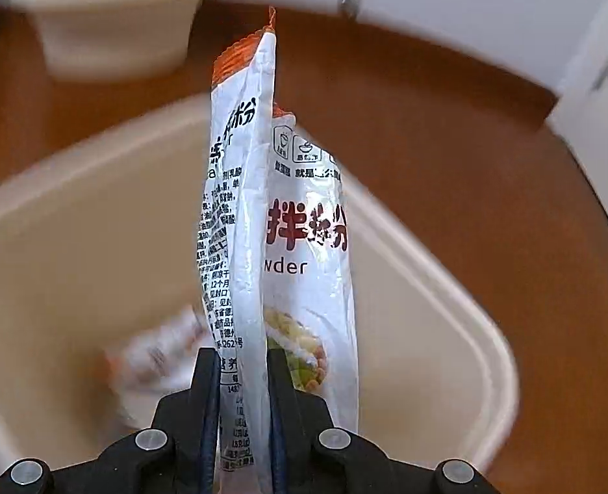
1. What's the distance to the spot at (376,52) from the camera position in inches?
Roughly 35.3 inches.
2. From the spot at (229,218), how far is the spot at (299,65) in inches?
Roughly 30.0 inches.
3. the spot at (478,272) or the spot at (399,312) nearer to camera
The spot at (399,312).
4. Which lies at the greater depth: the spot at (229,218) or the spot at (421,155)?
The spot at (421,155).
